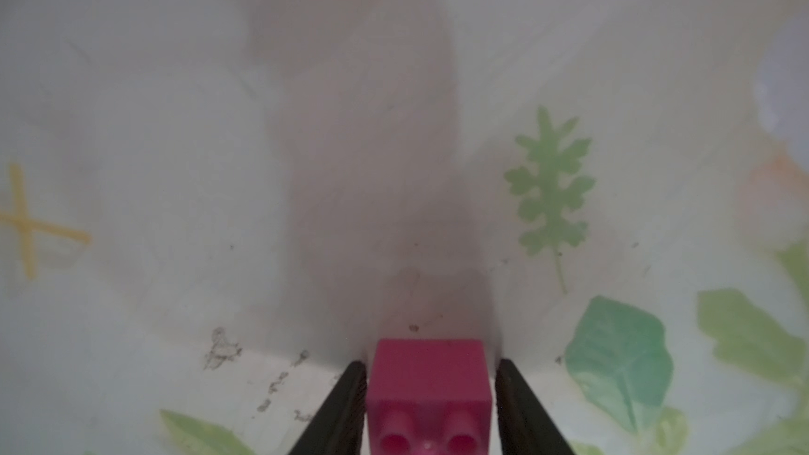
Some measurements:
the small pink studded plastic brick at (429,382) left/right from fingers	Left by 0.001 m
